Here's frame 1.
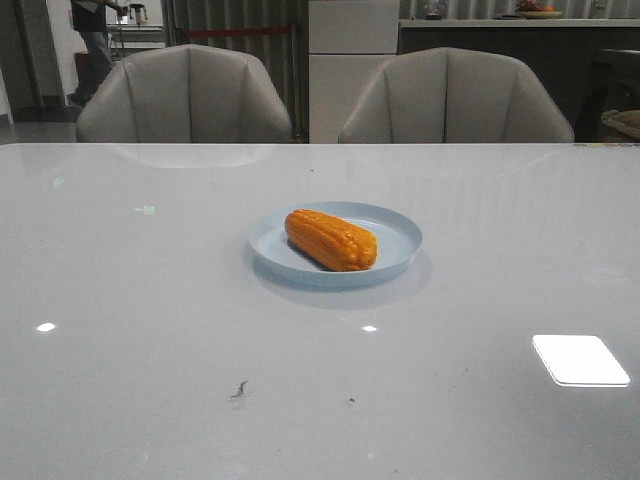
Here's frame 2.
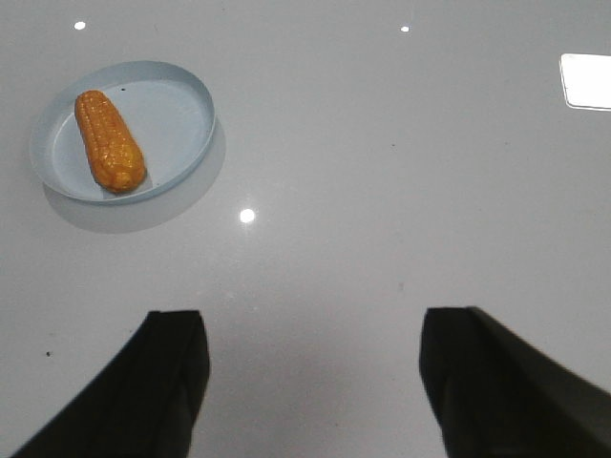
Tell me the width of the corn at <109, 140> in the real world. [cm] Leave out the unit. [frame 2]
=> 4.2
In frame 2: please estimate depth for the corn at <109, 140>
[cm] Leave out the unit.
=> 43.0
